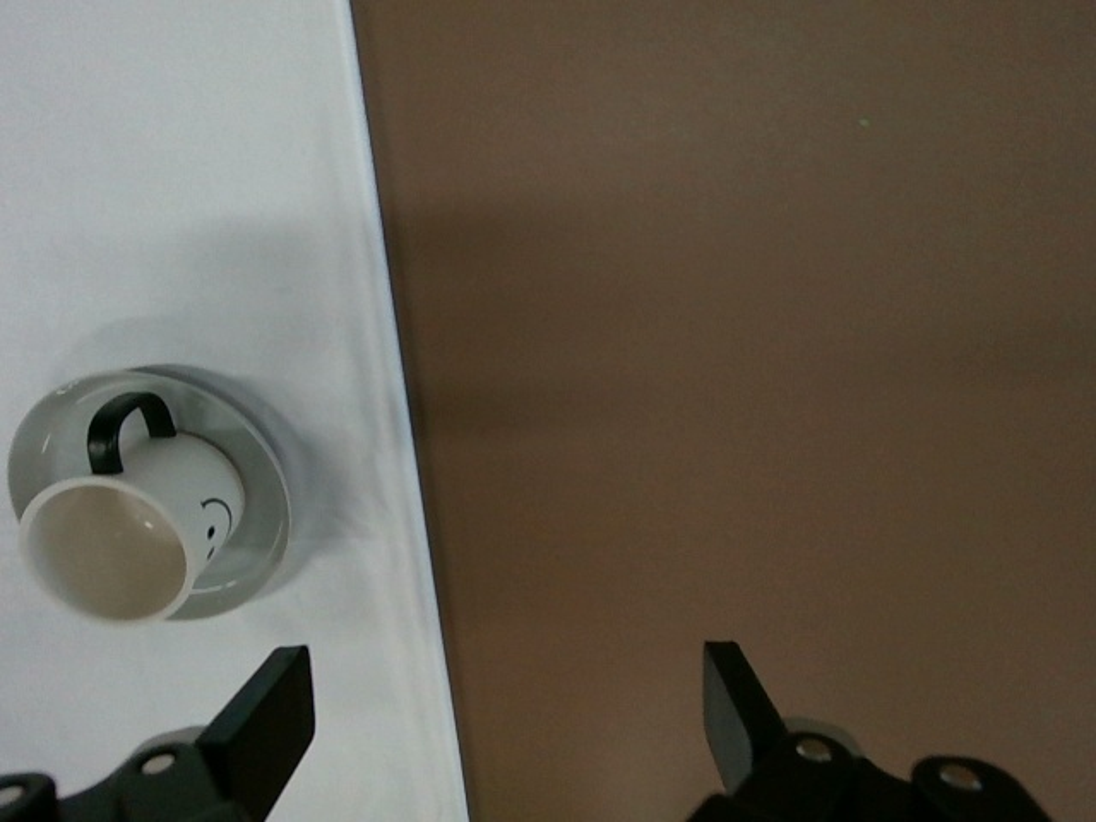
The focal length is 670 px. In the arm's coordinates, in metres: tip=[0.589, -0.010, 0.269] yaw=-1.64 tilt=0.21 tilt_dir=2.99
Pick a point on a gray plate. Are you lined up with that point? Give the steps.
Gray plate: at (262, 495)
Where the gripper would land: (538, 368)
Offset right in the picture ≈ -0.189 m
Offset up in the picture ≈ -0.087 m
Picture right, in the arm's axes = (cos(yaw), sin(yaw)) = (cos(-1.64), sin(-1.64)) = (-0.069, -0.998)
Picture up, in the arm's axes = (-sin(yaw), cos(yaw)) = (0.998, -0.069)
Move = offset right · picture right + offset up · picture up = -0.189 · (-0.069, -0.998) + (-0.087) · (0.998, -0.069) = (-0.074, 0.195) m
Goal = tip + move = (0.589, -0.010) + (-0.074, 0.195) = (0.515, 0.185) m
Length of the move = √((-0.074)² + 0.195²) = 0.209 m
Lined up (within 0.02 m)? 0.209 ≥ 0.02, so no
